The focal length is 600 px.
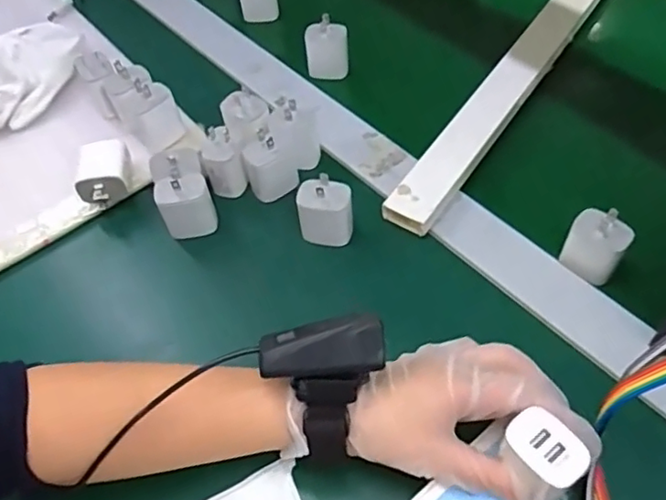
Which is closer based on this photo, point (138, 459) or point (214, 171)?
point (138, 459)

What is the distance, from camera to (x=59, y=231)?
0.514 m

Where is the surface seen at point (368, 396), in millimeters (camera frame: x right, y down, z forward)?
(20, 83, 345)

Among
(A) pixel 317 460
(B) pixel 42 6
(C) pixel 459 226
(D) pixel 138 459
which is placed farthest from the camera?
(B) pixel 42 6

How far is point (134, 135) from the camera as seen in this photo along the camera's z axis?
567 mm

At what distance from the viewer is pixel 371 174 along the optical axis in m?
0.544

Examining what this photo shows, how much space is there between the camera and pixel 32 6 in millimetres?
697

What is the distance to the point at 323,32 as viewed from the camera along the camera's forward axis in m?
0.603

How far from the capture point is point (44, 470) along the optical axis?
1.121 ft

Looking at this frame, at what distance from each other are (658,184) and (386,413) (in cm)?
63.0

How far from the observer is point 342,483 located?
0.389 m

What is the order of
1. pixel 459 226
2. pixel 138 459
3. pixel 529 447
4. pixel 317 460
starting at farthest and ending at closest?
pixel 459 226, pixel 317 460, pixel 138 459, pixel 529 447

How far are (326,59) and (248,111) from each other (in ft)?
0.408

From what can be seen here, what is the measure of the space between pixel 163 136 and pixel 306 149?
0.146m

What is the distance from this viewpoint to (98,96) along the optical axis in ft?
1.840

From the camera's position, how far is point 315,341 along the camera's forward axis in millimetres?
334

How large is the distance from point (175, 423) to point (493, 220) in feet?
1.007

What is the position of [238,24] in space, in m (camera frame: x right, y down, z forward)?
(-0.110, -0.262, 0.702)

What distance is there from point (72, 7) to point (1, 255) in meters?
0.352

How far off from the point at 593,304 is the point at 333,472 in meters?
0.225

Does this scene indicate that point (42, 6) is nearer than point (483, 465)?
No

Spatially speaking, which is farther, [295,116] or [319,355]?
[295,116]

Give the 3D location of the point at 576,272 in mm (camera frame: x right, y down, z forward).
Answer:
(191, 18, 474)
